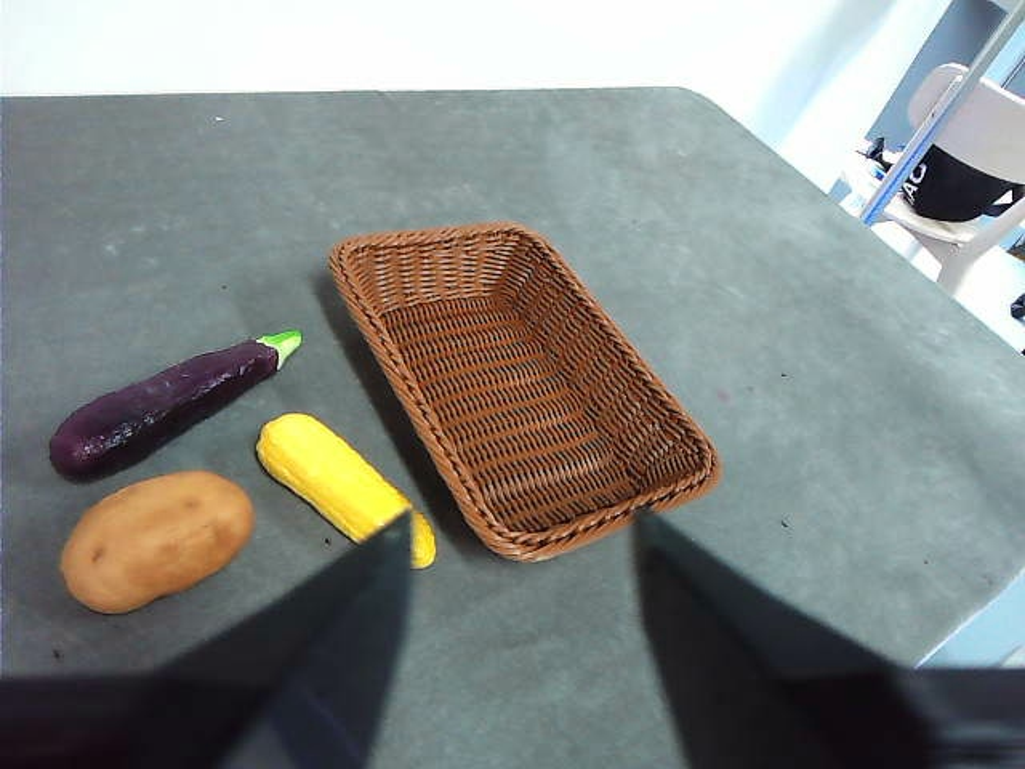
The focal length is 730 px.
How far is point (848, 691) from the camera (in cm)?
6.3
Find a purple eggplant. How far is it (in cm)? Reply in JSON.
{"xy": [162, 402], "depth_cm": 44.0}
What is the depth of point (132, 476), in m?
0.439
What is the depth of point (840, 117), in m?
1.473
